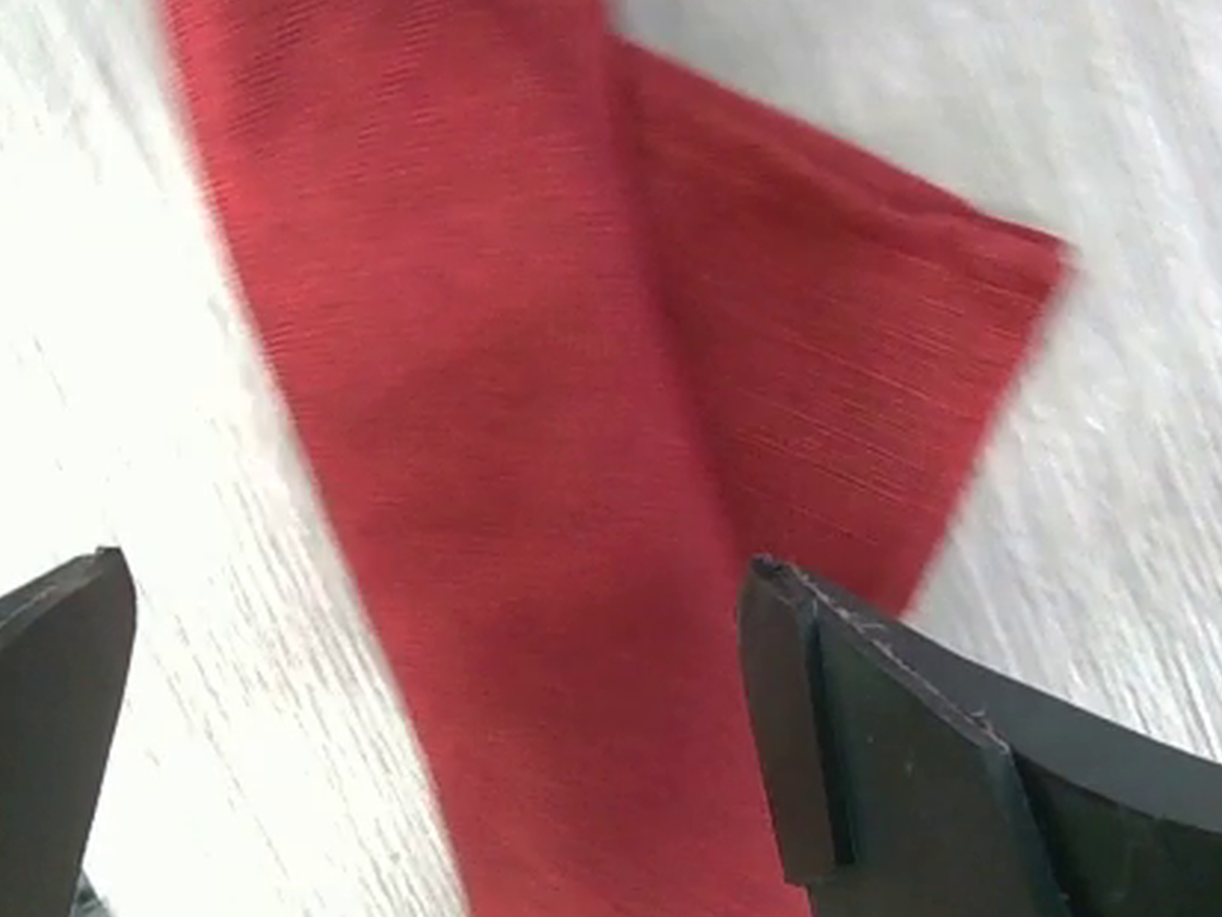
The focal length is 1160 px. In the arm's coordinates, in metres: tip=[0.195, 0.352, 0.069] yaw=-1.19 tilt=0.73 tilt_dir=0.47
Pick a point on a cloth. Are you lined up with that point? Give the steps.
Cloth: pixel (608, 326)
Spot straight below the gripper: (451, 552)
Error right in the image ≈ 0.022 m
Error up in the image ≈ 0.034 m
Image right, in the arm's axes = (cos(yaw), sin(yaw)) = (cos(-1.19), sin(-1.19)) = (0.372, -0.928)
Image up, in the arm's axes = (-sin(yaw), cos(yaw)) = (0.928, 0.372)
Move = error right × image right + error up × image up = 0.022 × (0.372, -0.928) + 0.034 × (0.928, 0.372) = (0.040, -0.008) m
Goal = tip + move = (0.195, 0.352) + (0.040, -0.008) = (0.235, 0.344) m
Length of the move = √(0.040² + (-0.008)²) = 0.041 m
Lined up (within 0.02 m)? 0.041 ≥ 0.02, so no
